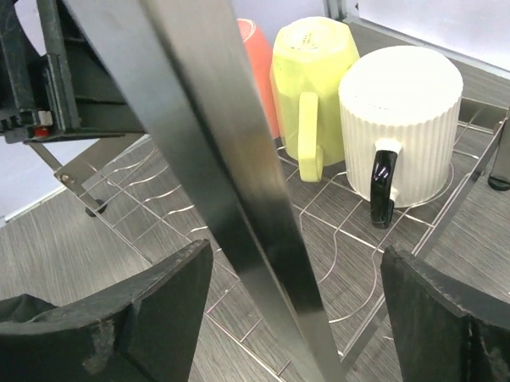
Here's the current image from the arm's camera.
sideways move to the mug at pixel <402, 84> = Right by 0.07 m.
the mug at pixel <402, 84> forward offset from the jaw tips along the tool axis = 0.14 m.
